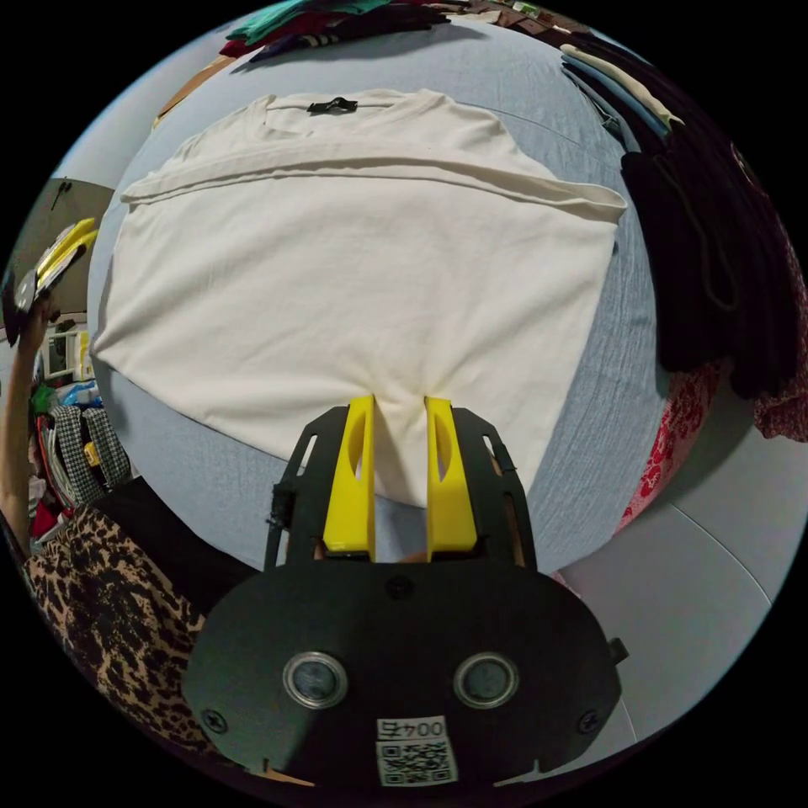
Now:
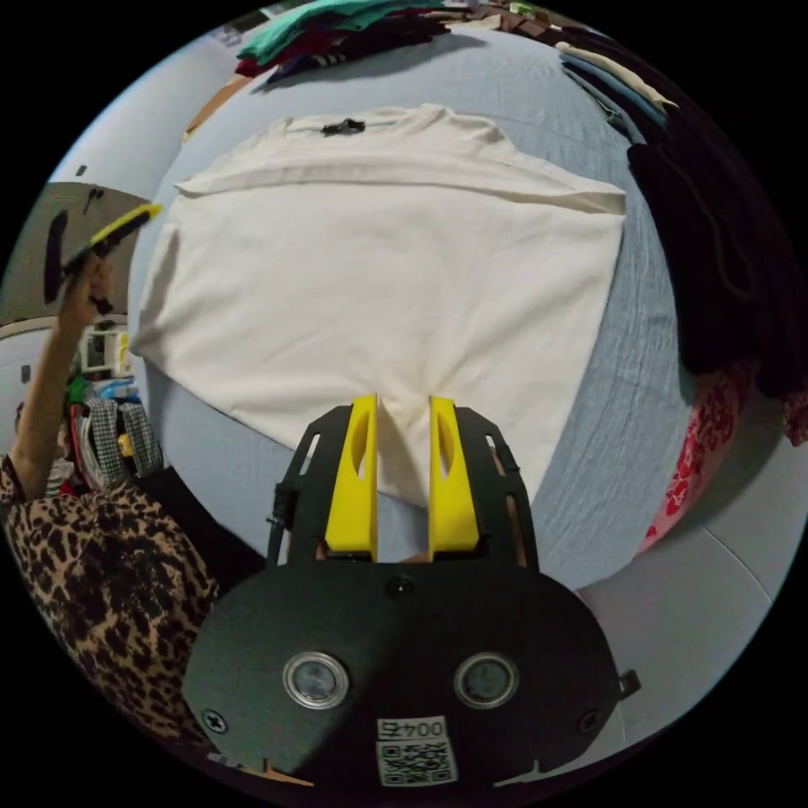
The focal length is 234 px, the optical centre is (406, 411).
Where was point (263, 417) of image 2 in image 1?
[242, 423]
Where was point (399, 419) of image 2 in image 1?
[394, 421]
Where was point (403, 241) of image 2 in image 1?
[400, 232]
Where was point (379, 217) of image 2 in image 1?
[373, 204]
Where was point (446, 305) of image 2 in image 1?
[445, 304]
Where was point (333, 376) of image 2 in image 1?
[322, 377]
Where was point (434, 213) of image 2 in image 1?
[434, 204]
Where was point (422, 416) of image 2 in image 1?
[420, 417]
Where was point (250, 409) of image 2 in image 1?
[227, 415]
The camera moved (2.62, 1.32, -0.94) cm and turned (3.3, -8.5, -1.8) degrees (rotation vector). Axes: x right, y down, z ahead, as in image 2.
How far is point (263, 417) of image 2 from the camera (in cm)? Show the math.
Same point in image 1: (242, 423)
Lens distortion: too large to triangulate
Depth by eye: about 23.3 cm
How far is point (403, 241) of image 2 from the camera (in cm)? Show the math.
Same point in image 1: (400, 232)
Lens distortion: too large to triangulate
Depth by eye: about 17.3 cm
